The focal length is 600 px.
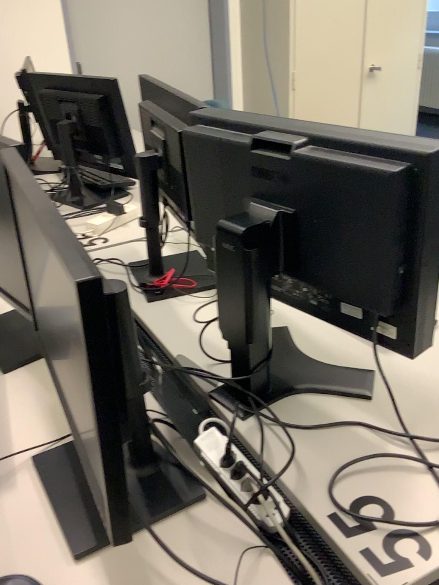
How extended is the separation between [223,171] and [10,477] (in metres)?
0.68

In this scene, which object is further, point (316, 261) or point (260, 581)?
point (316, 261)

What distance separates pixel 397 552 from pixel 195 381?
0.55 metres

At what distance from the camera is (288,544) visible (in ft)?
3.09

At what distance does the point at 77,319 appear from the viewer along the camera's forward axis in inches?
27.2

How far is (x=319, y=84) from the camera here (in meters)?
3.42

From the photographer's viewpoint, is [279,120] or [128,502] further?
[279,120]

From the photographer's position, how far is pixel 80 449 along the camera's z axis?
835 mm

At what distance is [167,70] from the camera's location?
369cm

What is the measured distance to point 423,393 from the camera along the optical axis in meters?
1.18

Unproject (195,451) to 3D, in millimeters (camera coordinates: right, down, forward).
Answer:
(-43, 285, 1062)

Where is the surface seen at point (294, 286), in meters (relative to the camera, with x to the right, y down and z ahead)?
(0.14, -0.01, 1.12)

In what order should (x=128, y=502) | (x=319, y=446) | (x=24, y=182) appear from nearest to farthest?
(x=128, y=502), (x=24, y=182), (x=319, y=446)

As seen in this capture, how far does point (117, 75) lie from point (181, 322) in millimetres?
2478

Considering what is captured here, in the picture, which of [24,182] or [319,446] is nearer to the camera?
[24,182]

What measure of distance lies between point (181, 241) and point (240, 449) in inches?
39.5

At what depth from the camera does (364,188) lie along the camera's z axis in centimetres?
89

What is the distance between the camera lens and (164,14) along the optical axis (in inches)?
139

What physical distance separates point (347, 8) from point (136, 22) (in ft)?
3.91

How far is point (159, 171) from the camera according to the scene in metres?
1.52

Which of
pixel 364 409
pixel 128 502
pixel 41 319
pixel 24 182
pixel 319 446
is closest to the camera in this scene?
pixel 128 502

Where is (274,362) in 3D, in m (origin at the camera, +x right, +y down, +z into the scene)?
(0.11, 0.15, 1.24)

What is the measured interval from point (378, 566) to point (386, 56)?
3.36 meters
